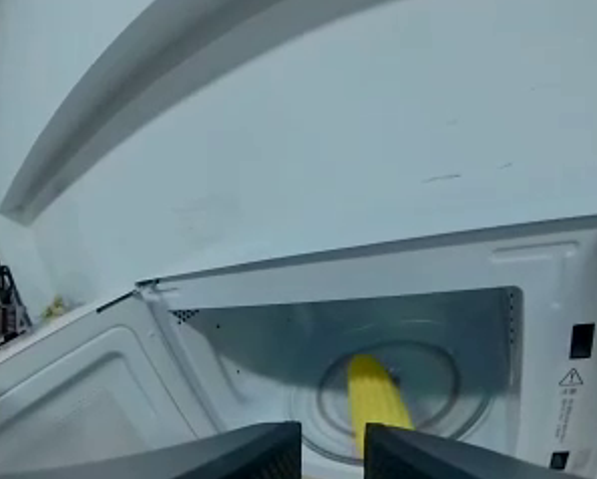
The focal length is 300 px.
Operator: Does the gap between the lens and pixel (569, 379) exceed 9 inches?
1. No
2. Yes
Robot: 1
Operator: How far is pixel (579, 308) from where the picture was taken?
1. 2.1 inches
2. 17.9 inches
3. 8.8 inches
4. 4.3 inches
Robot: 4
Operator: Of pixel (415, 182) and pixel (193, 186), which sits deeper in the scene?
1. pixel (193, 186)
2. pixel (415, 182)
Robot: 1
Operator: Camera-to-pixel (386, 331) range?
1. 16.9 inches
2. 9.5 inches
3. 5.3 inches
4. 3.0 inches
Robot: 1
